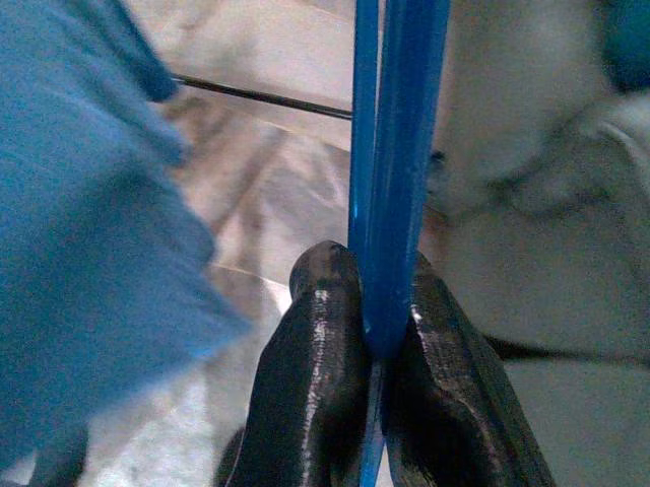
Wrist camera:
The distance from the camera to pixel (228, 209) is 79.5 cm.
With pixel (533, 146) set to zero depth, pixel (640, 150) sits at -10.2 cm.
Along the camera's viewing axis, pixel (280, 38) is 85.1 cm out.
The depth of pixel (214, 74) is 83.4 cm.
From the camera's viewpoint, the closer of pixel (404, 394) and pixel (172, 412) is pixel (404, 394).
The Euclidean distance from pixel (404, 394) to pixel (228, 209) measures 76.4 cm.
